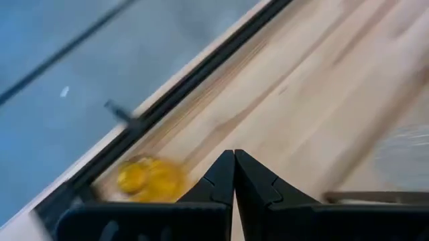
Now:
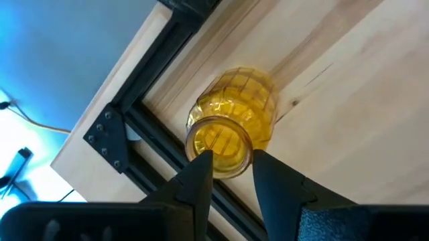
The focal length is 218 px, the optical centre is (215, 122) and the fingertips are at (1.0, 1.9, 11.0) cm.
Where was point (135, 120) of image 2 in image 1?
[82, 197]
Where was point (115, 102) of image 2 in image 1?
[71, 180]
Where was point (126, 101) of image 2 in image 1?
[80, 180]
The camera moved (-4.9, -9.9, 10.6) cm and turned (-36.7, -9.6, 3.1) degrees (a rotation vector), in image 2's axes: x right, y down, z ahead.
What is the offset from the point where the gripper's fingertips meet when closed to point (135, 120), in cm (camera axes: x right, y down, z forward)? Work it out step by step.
Same point in image 1: (82, 197)
Lens distortion: small
Without the rotation = (82, 197) rotated by (36.7, 9.6, -3.1) degrees = (130, 58)
Shift in y = 58 − 120 = -62 px
Pixels from centre = 58 − 122 = -64 px
Depth = (focal length × move down − pixels from centre × move ahead) ÷ shift = (218 × (-9.9) − (-64) × 10.6) ÷ (-62) = (-2158.2 − (-678.4)) ÷ (-62) = -1479.8 ÷ (-62) = 23.9 cm
Right of the camera = (x − centre x) × depth ÷ focal length = (135 − 215) × 23.9 ÷ 218 = -8.8 cm
Down from the camera = (y − centre y) × depth ÷ focal length = (120 − 122) × 23.9 ÷ 218 = -0.2 cm
From the fingertips = (right, down, depth) − fingertips = (-8.8, -0.2, 23.9) − (1.0, 1.9, 11.0) = (-9.8, -2.1, 12.9) cm
Would the fingertips close on that exact spot? no
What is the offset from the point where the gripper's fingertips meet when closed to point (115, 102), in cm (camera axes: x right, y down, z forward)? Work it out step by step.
Same point in image 1: (71, 180)
Lens distortion: small
Without the rotation = (71, 180) rotated by (36.7, 9.6, -3.1) degrees = (115, 42)
Shift in y = 42 − 102 = -60 px
Pixels from centre = 42 − 122 = -80 px
Depth = (focal length × move down − pixels from centre × move ahead) ÷ shift = (218 × (-9.9) − (-80) × 10.6) ÷ (-60) = (-2158.2 − (-848)) ÷ (-60) = -1310.2 ÷ (-60) = 21.8 cm
Right of the camera = (x − centre x) × depth ÷ focal length = (115 − 215) × 21.8 ÷ 218 = -10.0 cm
Down from the camera = (y − centre y) × depth ÷ focal length = (102 − 122) × 21.8 ÷ 218 = -2.0 cm
From the fingertips = (right, down, depth) − fingertips = (-10.0, -2.0, 21.8) − (1.0, 1.9, 11.0) = (-11.0, -3.9, 10.8) cm
Would the fingertips close on that exact spot? no
